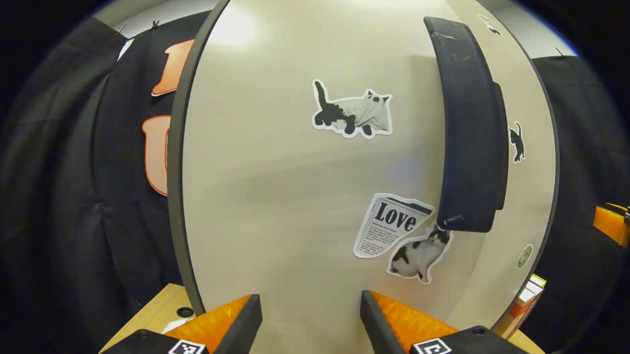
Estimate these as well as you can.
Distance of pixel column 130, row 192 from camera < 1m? yep
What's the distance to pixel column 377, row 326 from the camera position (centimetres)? Its depth is about 8.8cm.
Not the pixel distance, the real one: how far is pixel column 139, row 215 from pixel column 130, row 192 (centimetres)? That's roughly 10.5cm.
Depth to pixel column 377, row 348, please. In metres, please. 0.077m.
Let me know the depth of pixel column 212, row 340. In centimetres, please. I'd estimate 6.4cm.
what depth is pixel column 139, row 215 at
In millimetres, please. 600mm or so.
